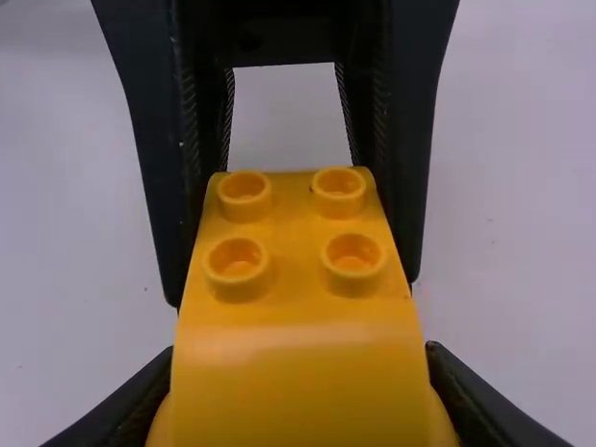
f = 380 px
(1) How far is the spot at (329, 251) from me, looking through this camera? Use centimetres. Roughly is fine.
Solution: 6 centimetres
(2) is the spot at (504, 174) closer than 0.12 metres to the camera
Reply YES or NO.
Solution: NO
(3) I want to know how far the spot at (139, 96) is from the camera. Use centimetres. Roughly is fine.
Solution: 6 centimetres
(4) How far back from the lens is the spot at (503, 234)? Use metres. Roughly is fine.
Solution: 0.14 metres
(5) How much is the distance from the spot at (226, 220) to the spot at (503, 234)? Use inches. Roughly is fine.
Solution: 5 inches
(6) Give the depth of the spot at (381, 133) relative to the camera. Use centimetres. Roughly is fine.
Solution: 7 centimetres
